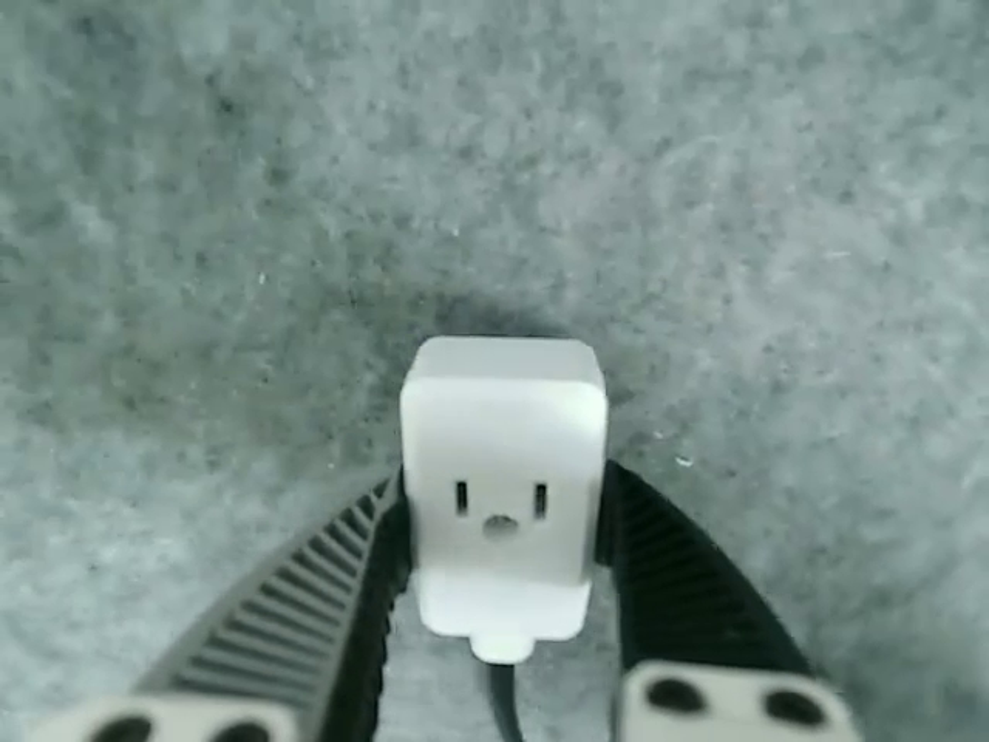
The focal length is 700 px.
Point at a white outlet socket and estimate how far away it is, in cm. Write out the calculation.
Position in the image: (502, 466)
Edges: (408, 500), (598, 500)
Span in the image = 598 − 408 = 190 px
Real span ≈ 2.8 cm
Depth = focal length × real span ÷ span in the image = 700 × 2.8 ÷ 190 = 10.3 cm
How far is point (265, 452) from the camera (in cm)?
12.2
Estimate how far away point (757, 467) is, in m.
0.123
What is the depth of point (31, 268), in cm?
10.8
